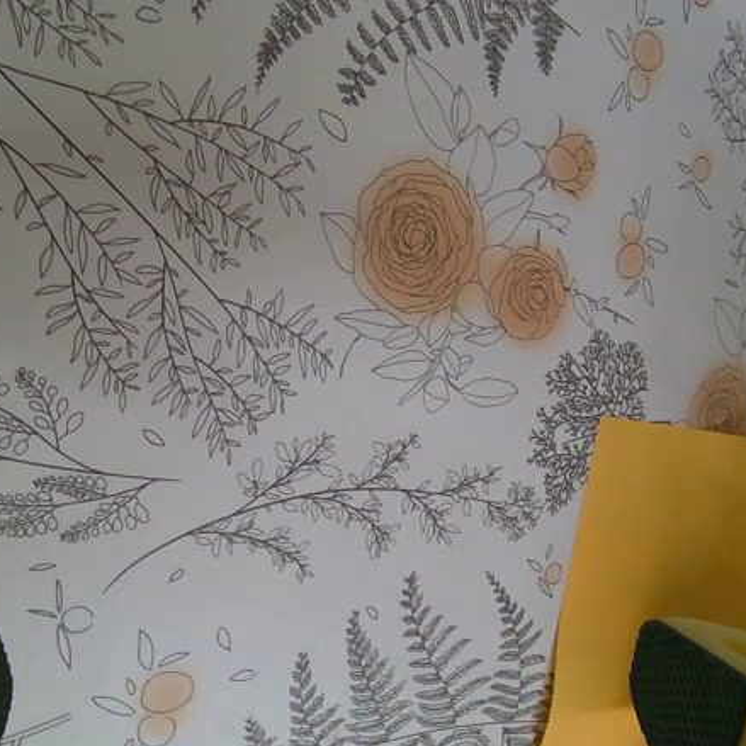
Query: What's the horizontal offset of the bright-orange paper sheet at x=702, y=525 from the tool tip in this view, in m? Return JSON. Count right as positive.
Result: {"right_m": 0.145}
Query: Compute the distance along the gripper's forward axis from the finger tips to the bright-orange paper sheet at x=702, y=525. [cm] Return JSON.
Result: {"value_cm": 13.1}
